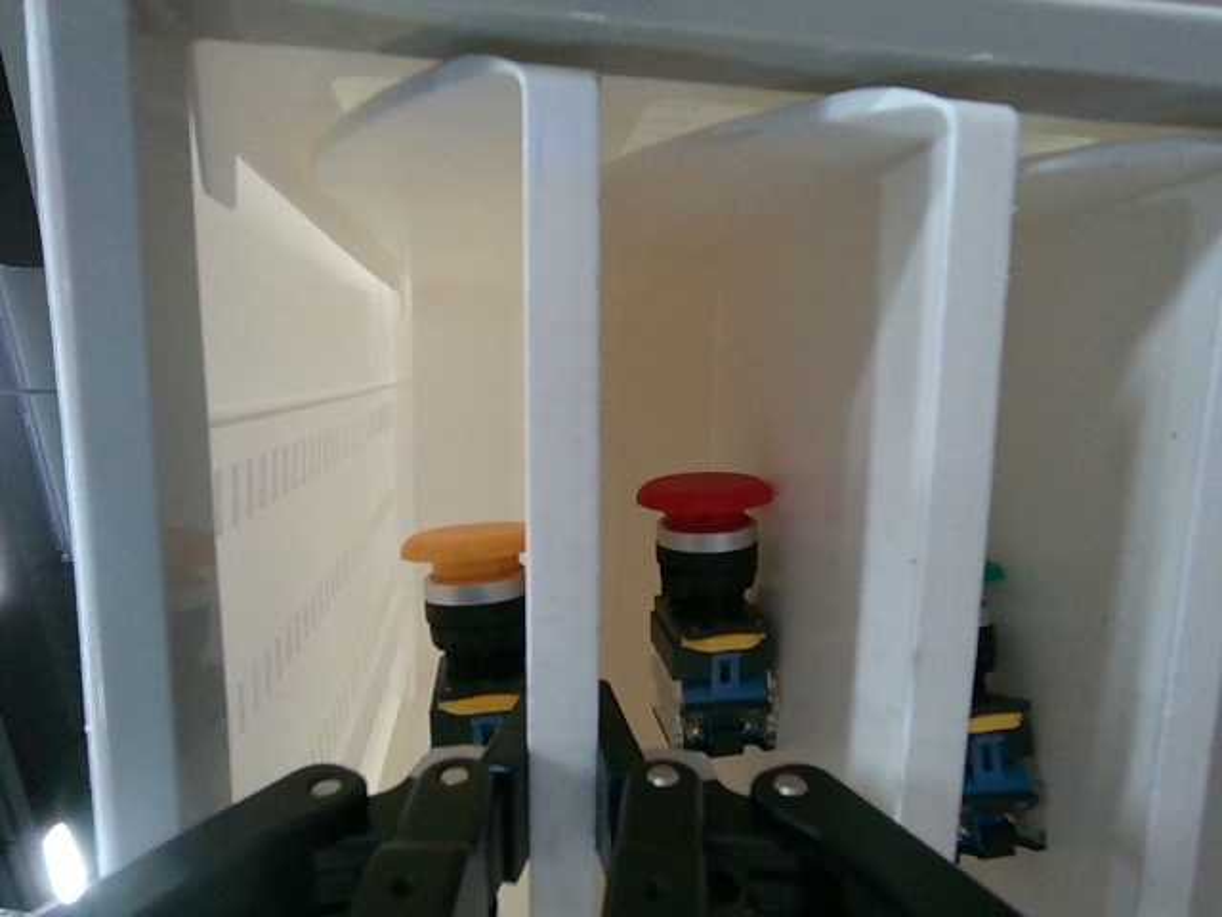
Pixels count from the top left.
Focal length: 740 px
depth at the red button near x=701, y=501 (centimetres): 20.4
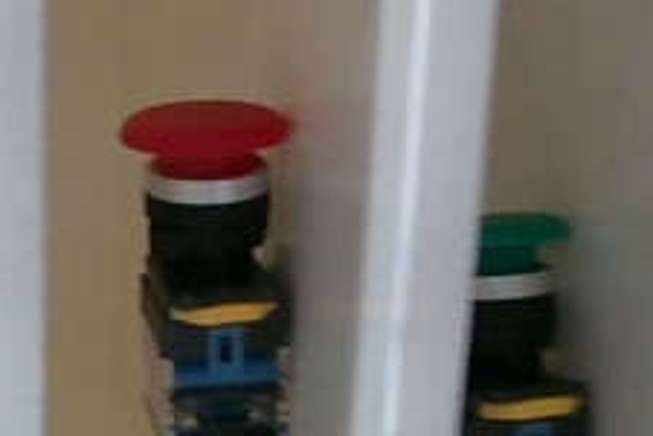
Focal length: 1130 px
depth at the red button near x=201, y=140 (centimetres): 25.1
